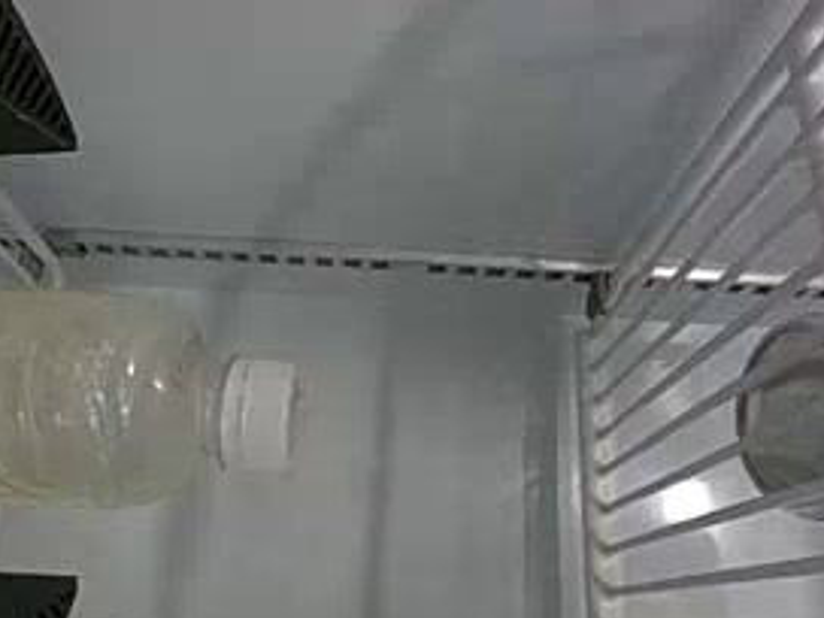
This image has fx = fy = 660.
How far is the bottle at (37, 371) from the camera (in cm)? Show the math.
True span ≈ 5.2 cm
Endpoints: (32, 498), (41, 292)
Apparent span = sqrt((41 - 32)^2 + (498 - 292)^2) = 206 px
Distance from the camera = focal length * true span / apparent span = 660 * 5.2 / 206 = 16.7 cm
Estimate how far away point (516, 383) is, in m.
0.343
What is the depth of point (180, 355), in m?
0.170
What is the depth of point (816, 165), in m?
0.159
